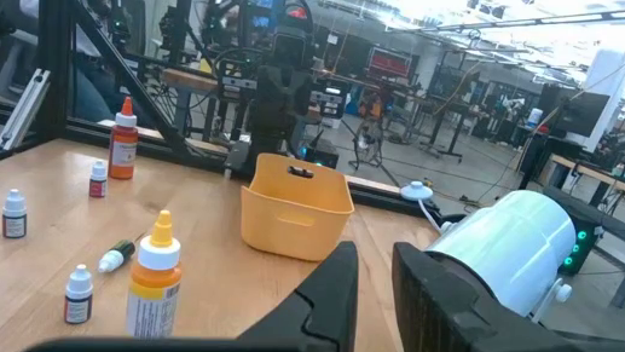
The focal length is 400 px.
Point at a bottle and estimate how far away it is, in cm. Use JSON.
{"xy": [151, 303], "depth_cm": 27.0}
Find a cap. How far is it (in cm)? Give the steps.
Pixel: (79, 288)
Opposite edges: (79, 265), (79, 298)
Size in pixels = 298 - 265 = 33 px
Physical size ≈ 2.4 cm
Distance = focal length · physical size / size in pixels = 400 · 2.4 / 33 = 29.1 cm
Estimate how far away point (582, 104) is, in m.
3.109
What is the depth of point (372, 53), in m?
4.284
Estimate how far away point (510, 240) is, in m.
0.354
